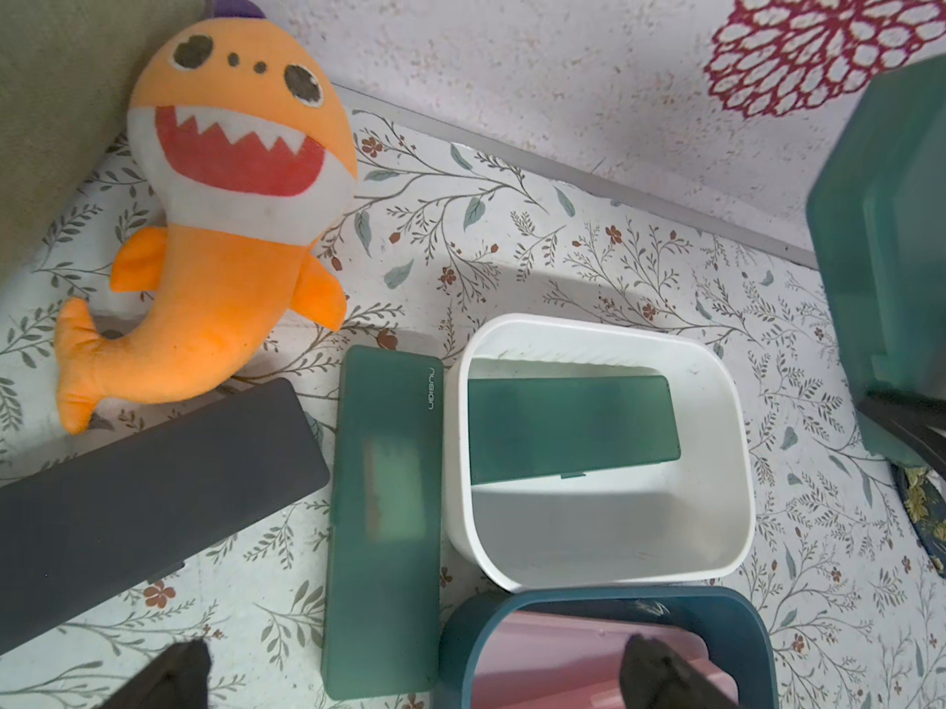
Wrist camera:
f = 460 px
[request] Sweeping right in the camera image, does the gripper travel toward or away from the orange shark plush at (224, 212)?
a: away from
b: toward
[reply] a
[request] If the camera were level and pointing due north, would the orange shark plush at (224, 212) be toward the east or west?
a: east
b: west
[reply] b
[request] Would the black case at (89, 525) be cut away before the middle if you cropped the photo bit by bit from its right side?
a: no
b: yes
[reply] a
